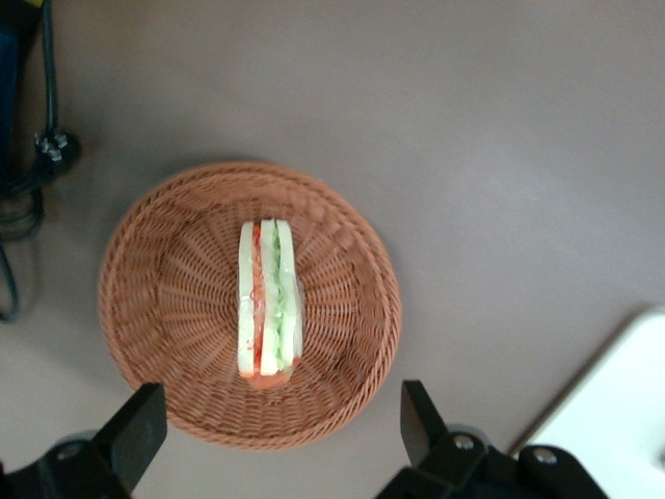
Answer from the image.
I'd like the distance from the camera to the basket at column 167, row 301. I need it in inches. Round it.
About 17 in from the camera.
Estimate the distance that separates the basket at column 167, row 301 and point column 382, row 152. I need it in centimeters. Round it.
Close to 27 cm.
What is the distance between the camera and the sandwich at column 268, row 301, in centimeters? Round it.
35 cm.
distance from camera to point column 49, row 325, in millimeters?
Somewhere near 458 mm.
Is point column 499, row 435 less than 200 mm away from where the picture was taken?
no
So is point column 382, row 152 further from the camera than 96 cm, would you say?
no
